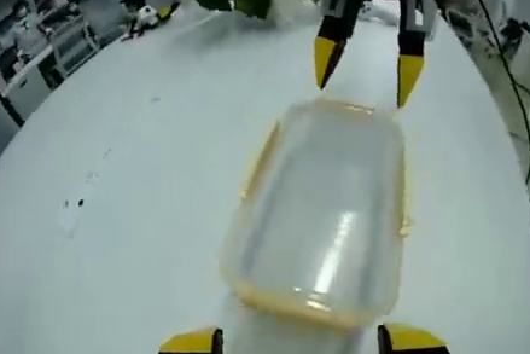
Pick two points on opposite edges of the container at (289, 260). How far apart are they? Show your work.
Actual size ≈ 16.1 cm
Opposite edges: (243, 191), (404, 230)
Size in the image = sqrt((404 - 243)^2 + (230 - 191)^2) = 166 px
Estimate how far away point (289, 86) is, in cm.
35.6
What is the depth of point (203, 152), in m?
0.282
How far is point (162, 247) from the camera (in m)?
0.220
